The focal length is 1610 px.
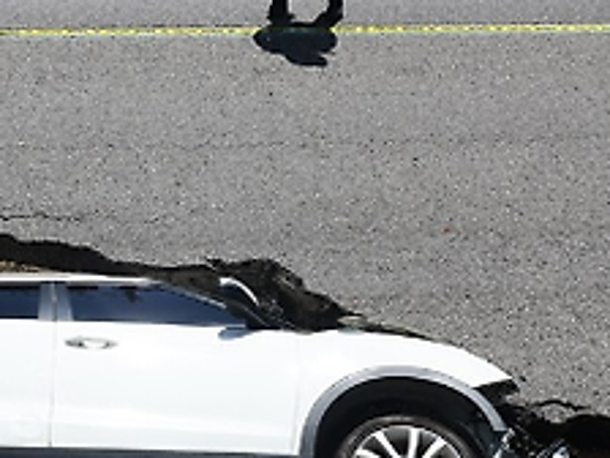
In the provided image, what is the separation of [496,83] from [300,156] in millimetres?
1994

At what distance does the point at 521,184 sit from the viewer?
9.88m

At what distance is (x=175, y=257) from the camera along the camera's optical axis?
8690 mm

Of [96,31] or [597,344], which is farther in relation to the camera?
[96,31]

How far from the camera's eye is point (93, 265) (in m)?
8.54

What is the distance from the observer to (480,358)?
26.0ft

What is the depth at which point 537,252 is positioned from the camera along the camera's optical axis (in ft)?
29.7

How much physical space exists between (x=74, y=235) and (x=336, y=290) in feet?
4.89

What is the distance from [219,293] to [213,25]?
480 centimetres

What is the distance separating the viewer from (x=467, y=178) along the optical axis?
9.92m

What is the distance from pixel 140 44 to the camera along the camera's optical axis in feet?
38.7

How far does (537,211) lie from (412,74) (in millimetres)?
2272

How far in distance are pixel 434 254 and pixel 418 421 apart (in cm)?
237

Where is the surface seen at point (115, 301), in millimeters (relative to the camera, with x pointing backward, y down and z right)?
(-6969, 315, -820)

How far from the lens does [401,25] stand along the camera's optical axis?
1248 cm

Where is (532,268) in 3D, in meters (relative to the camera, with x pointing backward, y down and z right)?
(-8.88, 0.21, 1.20)

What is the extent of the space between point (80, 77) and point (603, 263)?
158 inches

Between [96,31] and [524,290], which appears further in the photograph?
[96,31]

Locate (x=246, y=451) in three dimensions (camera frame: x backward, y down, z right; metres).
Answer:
(-6.46, 0.88, -0.23)

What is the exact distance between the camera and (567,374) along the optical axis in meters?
7.90
